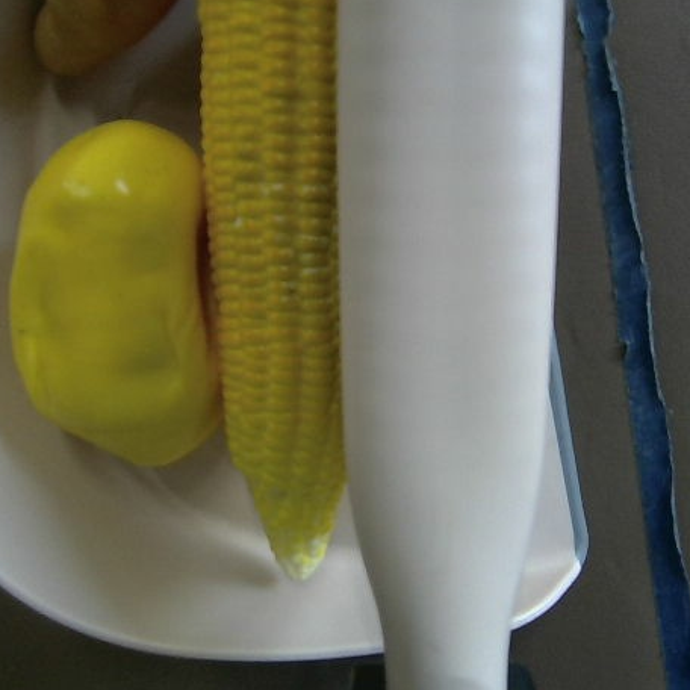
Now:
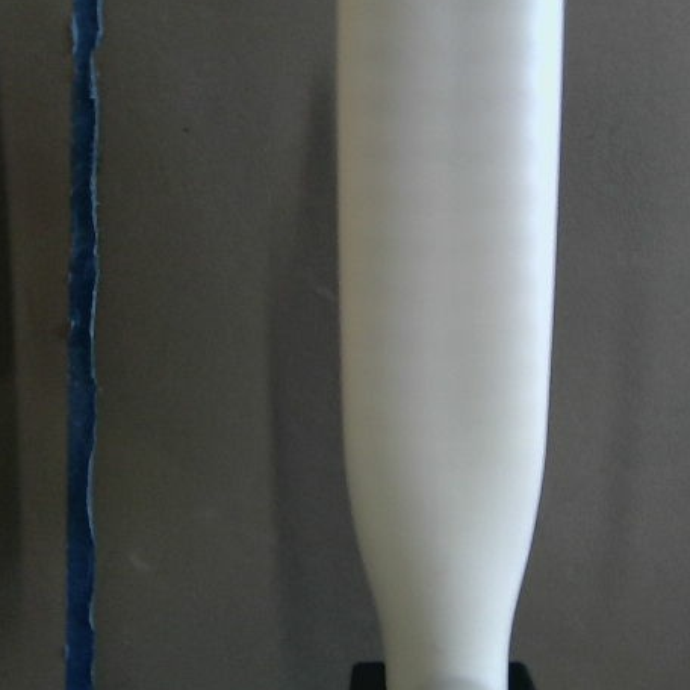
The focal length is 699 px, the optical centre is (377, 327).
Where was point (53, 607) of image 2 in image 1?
[649, 660]
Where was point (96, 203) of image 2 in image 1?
[634, 205]
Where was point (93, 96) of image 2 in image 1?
[614, 87]
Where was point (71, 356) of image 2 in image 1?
[630, 380]
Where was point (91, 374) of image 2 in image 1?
[657, 396]
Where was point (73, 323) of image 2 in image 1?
[627, 342]
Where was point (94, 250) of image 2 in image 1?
[641, 257]
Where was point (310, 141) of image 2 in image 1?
out of view
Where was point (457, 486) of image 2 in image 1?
moved
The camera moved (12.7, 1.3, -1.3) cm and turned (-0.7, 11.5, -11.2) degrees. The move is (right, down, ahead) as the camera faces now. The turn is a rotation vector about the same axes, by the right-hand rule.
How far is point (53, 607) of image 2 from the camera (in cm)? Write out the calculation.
Match in image 1: (649, 660)
Lens distortion: small
Without the rotation = (649, 660) rotated by (0.7, -11.5, 11.2) degrees = (433, 665)
Disparity in x = 433 - 53 = 380 px
Pixels from centre = 433 - 377 = 56 px
Depth = (focal length * move right - pixels from centre * move ahead) / disparity = (699 * 12.7 - 56 * (-1.3)) / 380 = (8877.3 - (-72.8)) / 380 = 8950.1 / 380 = 23.6 cm
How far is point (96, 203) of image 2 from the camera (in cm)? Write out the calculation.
Match in image 1: (634, 205)
Lens distortion: small
Without the rotation = (634, 205) rotated by (0.7, -11.5, 11.2) degrees = (503, 239)
Disparity in x = 503 - 96 = 407 px
Pixels from centre = 503 - 377 = 126 px
Depth = (focal length * move right - pixels from centre * move ahead) / disparity = (699 * 12.7 - 126 * (-1.3)) / 407 = (8877.3 - (-163.8)) / 407 = 9041.1 / 407 = 22.2 cm
